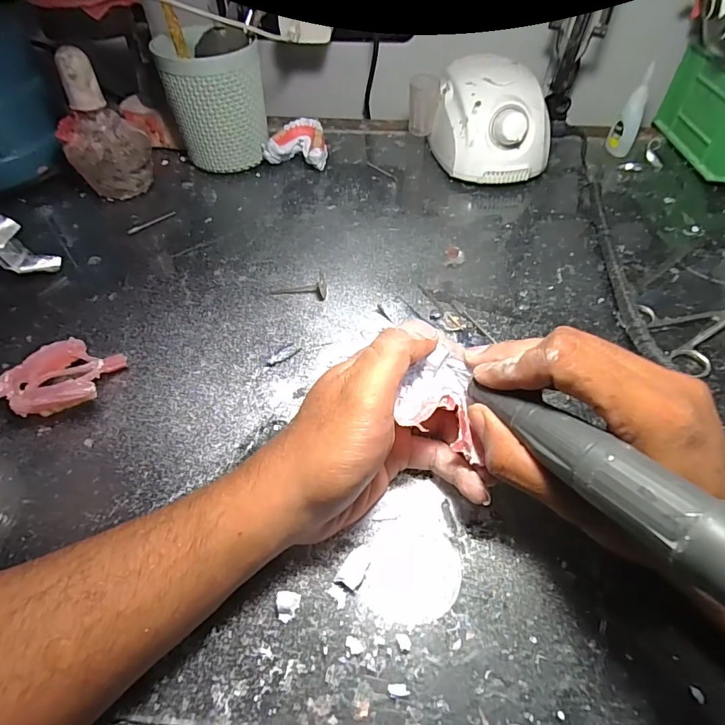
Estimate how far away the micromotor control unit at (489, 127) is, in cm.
46.3
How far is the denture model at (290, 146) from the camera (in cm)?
48.2
